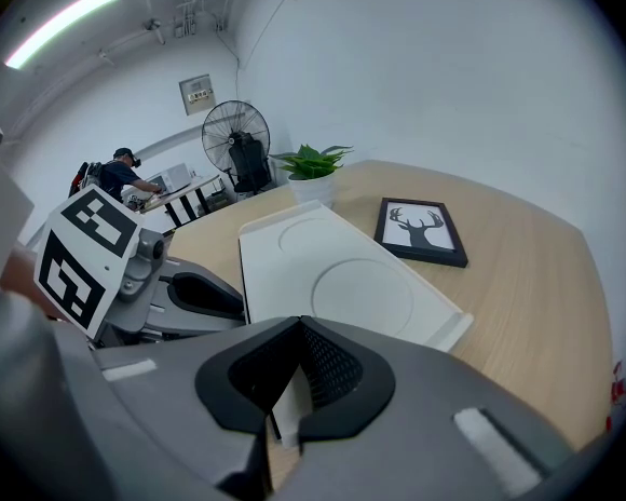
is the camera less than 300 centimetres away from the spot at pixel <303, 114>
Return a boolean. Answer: True
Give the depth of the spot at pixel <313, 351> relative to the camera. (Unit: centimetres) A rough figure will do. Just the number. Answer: 9
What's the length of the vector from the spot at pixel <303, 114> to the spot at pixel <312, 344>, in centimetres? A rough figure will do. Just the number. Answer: 150
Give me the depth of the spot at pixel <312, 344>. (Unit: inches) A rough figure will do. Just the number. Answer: 4
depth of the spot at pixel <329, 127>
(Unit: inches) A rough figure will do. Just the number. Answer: 37
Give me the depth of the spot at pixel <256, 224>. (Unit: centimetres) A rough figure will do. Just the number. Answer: 23
